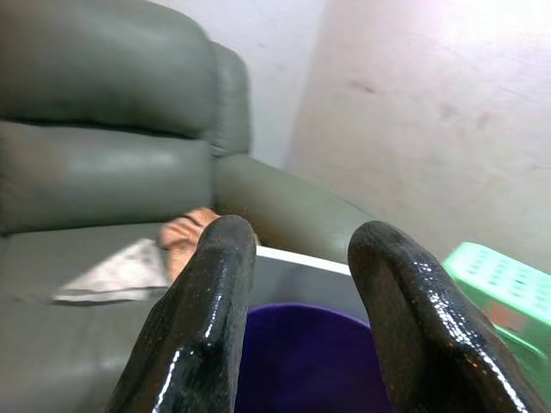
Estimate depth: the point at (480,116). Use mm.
936 millimeters
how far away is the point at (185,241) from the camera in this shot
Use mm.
797 millimeters
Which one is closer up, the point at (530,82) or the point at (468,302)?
the point at (468,302)
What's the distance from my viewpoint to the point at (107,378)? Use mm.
495 millimeters
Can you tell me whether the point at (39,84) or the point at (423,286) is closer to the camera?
the point at (423,286)
